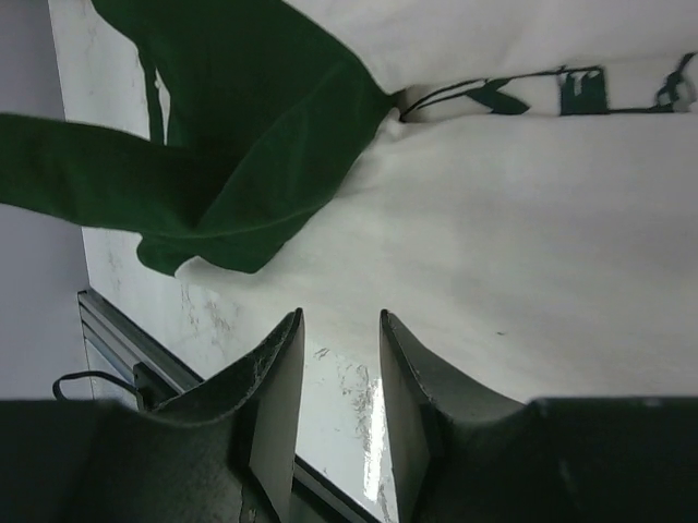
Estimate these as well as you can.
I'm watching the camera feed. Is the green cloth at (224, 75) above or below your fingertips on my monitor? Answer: above
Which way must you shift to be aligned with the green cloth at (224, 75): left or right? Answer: left
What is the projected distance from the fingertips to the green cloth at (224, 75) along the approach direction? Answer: approx. 17.3 centimeters
